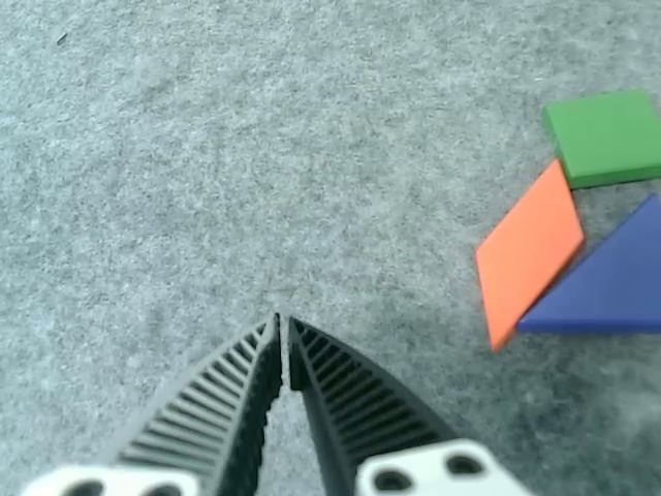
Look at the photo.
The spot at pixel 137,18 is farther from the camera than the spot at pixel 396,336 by 9.6 centimeters.
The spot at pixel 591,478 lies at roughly 15.0 centimeters from the camera.
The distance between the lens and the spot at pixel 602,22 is 21.6 centimeters.
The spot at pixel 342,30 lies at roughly 24.1 centimeters from the camera.
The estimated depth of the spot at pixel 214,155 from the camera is 22.7 centimeters.
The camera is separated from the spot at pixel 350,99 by 22.5 centimeters.
